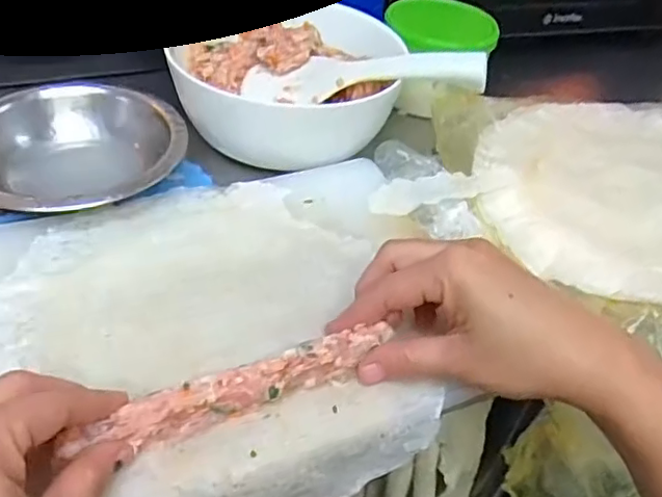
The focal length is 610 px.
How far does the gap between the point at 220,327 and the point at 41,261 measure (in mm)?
117

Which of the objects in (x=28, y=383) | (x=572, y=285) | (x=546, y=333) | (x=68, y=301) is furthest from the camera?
(x=572, y=285)

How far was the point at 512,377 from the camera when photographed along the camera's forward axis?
0.29m

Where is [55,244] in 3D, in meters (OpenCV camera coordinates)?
(-0.169, -0.002, 0.376)

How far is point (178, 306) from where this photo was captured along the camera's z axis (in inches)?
13.87

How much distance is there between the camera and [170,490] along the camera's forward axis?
275mm

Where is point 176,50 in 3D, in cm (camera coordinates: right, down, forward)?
(-12.1, -15.4, 47.9)

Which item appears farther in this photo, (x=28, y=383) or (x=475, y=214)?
(x=475, y=214)

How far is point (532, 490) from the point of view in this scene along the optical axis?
39.5 cm

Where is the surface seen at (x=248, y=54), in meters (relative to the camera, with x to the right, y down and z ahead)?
(-0.069, -0.162, 0.515)

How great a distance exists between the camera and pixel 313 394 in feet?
1.04

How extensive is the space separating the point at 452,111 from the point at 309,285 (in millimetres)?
219

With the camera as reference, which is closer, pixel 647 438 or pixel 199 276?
pixel 647 438

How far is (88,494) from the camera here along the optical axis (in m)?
0.25

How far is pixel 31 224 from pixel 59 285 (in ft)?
0.19

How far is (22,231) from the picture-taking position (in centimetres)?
37.9

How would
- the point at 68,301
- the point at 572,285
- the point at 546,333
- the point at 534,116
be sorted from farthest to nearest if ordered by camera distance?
the point at 534,116 → the point at 572,285 → the point at 68,301 → the point at 546,333

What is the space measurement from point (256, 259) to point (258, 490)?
0.14 meters

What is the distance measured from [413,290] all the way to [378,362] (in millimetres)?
42

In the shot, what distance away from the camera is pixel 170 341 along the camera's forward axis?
336 mm

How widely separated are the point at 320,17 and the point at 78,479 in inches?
15.96

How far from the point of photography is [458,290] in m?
0.30

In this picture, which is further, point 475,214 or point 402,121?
point 402,121
